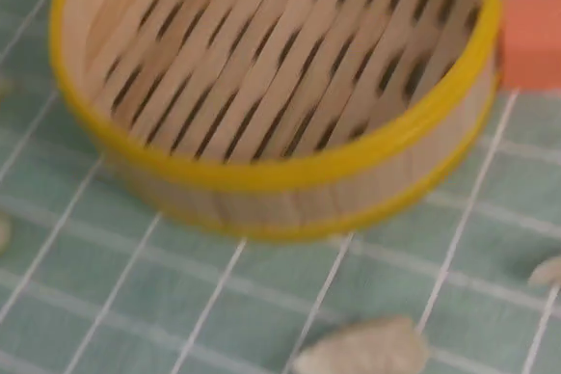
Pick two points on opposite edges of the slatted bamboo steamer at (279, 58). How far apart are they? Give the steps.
True size ≈ 21.4 cm
Edges: (52, 58), (494, 58)
Size in pixels = 494 − 52 = 442 px
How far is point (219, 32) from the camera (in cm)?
47.2
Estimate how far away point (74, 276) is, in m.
0.441
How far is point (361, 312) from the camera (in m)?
0.405
